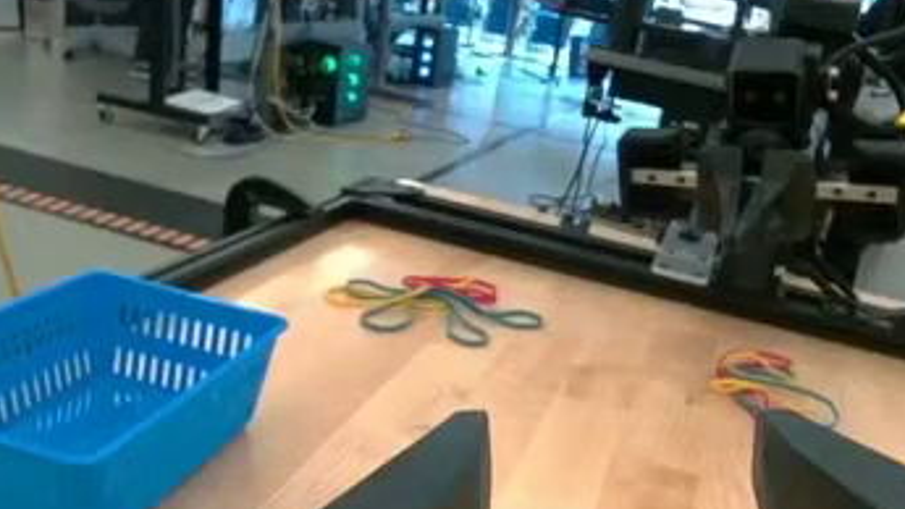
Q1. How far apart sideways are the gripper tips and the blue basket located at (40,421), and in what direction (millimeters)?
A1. 247 millimetres to the left

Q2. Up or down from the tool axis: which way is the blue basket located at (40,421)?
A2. down

